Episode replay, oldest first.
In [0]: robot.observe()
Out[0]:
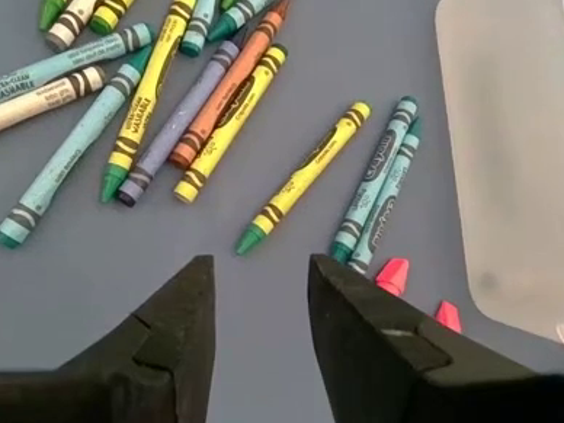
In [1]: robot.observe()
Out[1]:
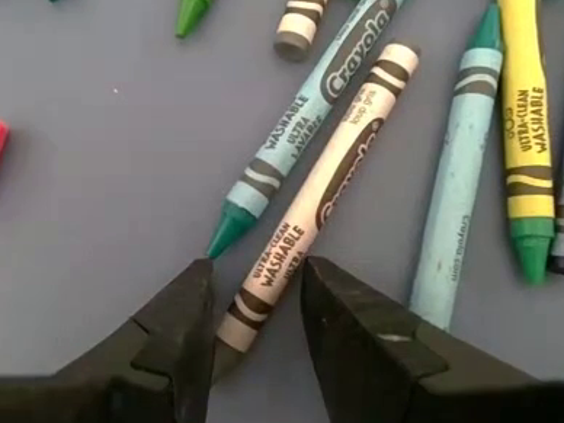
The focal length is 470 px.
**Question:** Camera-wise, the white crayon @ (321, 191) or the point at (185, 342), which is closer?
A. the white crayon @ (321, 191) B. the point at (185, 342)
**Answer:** B. the point at (185, 342)

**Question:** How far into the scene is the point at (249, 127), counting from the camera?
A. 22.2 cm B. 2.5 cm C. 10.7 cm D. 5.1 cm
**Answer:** C. 10.7 cm

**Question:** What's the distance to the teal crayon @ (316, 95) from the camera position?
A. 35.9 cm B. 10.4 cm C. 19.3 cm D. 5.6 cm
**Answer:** B. 10.4 cm

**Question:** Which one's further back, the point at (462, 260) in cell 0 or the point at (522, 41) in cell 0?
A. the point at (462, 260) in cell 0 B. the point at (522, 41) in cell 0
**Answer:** A. the point at (462, 260) in cell 0

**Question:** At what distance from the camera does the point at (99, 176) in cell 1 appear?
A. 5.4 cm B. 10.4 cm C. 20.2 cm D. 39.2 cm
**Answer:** B. 10.4 cm

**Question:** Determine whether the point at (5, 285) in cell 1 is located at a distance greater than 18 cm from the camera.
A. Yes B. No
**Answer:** B. No

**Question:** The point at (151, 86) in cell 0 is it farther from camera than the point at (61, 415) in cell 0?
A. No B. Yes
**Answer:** B. Yes

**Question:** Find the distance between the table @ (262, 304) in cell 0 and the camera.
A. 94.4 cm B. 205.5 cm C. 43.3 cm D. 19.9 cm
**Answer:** D. 19.9 cm

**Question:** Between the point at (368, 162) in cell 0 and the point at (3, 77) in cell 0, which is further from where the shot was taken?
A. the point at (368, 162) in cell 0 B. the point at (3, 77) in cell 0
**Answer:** A. the point at (368, 162) in cell 0

